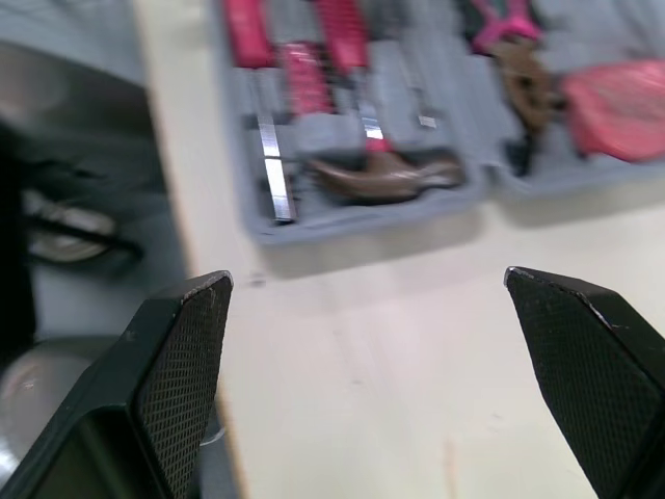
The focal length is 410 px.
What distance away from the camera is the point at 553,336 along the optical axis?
83 millimetres

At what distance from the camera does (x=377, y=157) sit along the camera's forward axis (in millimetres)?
199

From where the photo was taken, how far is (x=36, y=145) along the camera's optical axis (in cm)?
30.4

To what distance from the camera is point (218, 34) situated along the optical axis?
22.2 cm

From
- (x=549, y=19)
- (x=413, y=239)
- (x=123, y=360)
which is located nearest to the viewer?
(x=123, y=360)

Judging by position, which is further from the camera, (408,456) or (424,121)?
(424,121)

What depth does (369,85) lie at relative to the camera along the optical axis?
21.4cm

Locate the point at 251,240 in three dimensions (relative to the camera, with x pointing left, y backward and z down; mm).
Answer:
(38, -187, -4)

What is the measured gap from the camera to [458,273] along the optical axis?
19.6 cm

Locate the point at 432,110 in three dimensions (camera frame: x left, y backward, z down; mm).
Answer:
(-51, -209, -72)

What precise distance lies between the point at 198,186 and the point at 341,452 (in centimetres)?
14.5

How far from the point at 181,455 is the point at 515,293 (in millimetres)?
82

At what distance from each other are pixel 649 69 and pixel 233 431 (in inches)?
10.95

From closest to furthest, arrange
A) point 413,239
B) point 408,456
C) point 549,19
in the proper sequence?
point 408,456, point 413,239, point 549,19

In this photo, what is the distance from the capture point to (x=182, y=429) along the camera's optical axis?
0.070 metres

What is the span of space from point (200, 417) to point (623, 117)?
0.769ft

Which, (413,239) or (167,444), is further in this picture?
(413,239)

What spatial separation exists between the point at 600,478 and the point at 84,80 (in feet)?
1.342

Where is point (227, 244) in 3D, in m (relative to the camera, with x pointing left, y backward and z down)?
(0.052, -0.199, -0.002)

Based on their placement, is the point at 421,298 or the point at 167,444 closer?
the point at 167,444

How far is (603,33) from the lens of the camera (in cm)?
22.7

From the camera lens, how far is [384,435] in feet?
0.586

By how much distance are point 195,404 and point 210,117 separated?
7.06 inches
